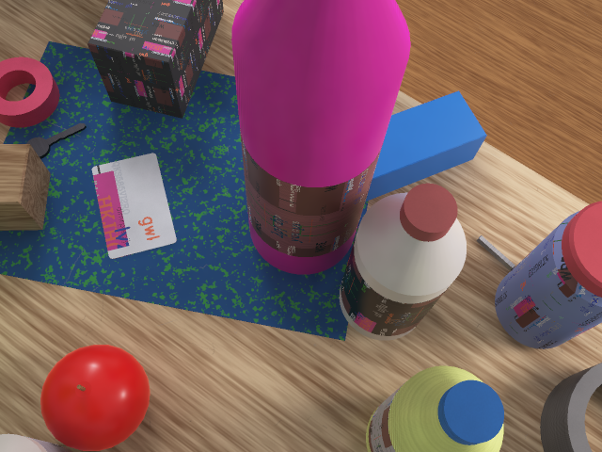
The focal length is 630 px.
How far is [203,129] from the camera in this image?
55.5 centimetres

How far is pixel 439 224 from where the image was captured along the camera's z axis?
0.340 metres

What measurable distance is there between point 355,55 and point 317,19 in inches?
0.94

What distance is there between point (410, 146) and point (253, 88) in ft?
0.772

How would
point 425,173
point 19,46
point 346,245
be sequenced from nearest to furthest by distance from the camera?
point 346,245 < point 425,173 < point 19,46

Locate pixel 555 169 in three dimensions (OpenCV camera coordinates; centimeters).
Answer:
(55.8, -12.5, 136.5)

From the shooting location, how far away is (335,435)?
458mm

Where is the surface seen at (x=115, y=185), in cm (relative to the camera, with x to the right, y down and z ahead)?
(-15.4, -3.3, 52.9)

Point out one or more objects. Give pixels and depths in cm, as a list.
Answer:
- bottle (438, 415): 31.7 cm
- block (0, 187): 46.9 cm
- card (133, 205): 52.2 cm

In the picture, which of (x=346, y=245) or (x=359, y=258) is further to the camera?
(x=346, y=245)

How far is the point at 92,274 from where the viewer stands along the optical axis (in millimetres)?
499

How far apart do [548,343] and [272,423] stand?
8.40 inches

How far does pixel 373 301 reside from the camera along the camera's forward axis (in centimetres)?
41.2

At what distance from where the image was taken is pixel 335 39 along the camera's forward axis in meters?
0.270

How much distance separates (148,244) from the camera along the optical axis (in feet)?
1.672

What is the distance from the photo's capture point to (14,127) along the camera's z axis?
548mm

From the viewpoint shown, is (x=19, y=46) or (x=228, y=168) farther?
(x=19, y=46)

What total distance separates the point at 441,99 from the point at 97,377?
0.343m
